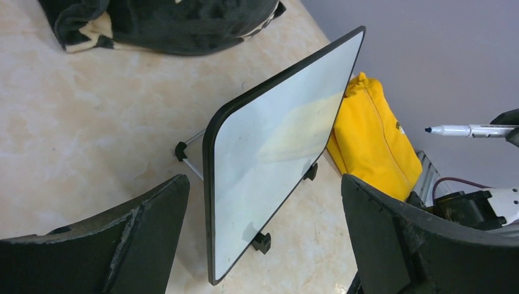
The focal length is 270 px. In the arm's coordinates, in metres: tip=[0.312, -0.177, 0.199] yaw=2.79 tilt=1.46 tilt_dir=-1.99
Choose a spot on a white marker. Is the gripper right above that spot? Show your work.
White marker: pixel (476, 131)
Where the gripper would land: (220, 212)
Gap right in the image ~ 0.144 m
Gap up in the image ~ 0.050 m
Image right, in the arm's axes = (cos(yaw), sin(yaw)) = (cos(2.79), sin(2.79)) = (-0.939, 0.344)
Image up, in the arm's axes = (-sin(yaw), cos(yaw)) = (-0.344, -0.939)
Move = gap right * image right + gap up * image up = 0.144 * (-0.939, 0.344) + 0.050 * (-0.344, -0.939) = (-0.152, 0.003) m
Target = tip + move = (0.312, -0.177) + (-0.152, 0.003) = (0.160, -0.174) m
Length of the move = sqrt((-0.152)**2 + 0.003**2) = 0.152 m
Lined up (within 0.02 m)? 0.152 >= 0.02, so no
